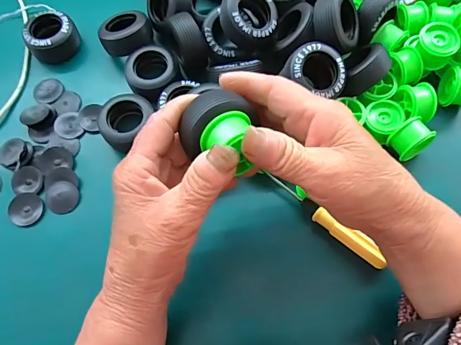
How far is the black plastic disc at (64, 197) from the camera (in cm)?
30.5
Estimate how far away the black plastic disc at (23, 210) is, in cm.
30.6
